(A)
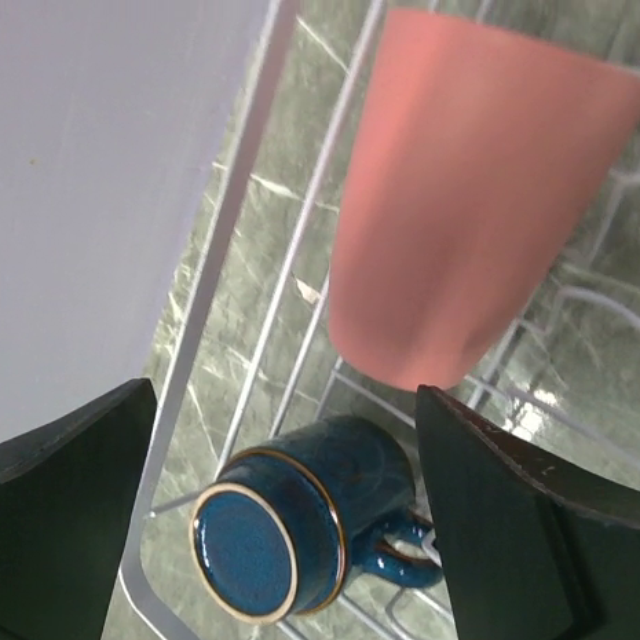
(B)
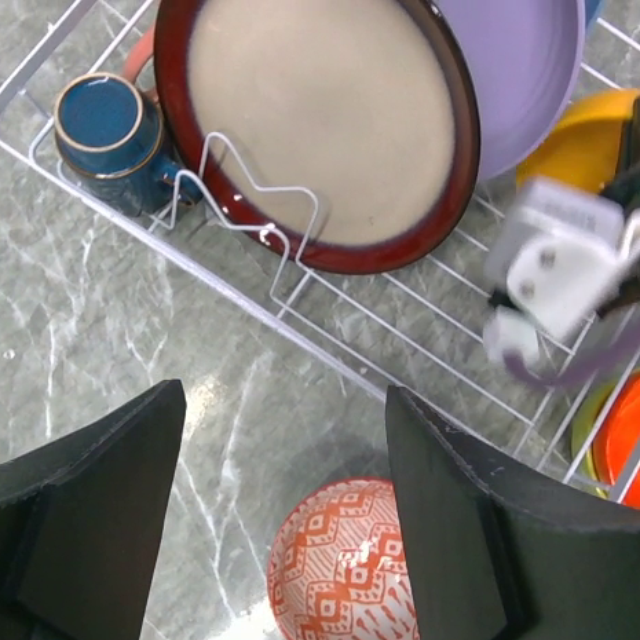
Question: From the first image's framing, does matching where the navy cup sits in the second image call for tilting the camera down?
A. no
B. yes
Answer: B

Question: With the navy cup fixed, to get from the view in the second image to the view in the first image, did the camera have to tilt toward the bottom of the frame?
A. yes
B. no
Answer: B

